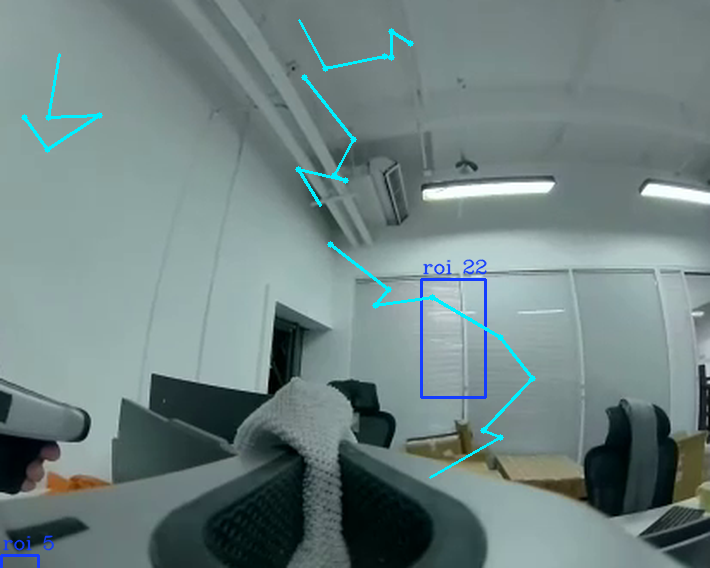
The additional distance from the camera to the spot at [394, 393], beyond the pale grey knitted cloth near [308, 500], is 2.45 metres.
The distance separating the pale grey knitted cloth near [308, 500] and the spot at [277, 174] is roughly 2.35 metres.
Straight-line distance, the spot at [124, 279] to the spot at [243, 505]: 1.20 metres.
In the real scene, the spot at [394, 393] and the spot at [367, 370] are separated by 0.37 metres, point to point.
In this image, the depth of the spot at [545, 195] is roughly 2.76 metres.
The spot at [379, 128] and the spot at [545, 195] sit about 2.06 metres from each other.
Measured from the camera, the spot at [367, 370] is 2.68 metres away.
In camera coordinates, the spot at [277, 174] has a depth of 2.10 metres.
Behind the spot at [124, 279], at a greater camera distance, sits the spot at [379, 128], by 1.61 metres.
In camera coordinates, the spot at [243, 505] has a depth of 0.06 metres.
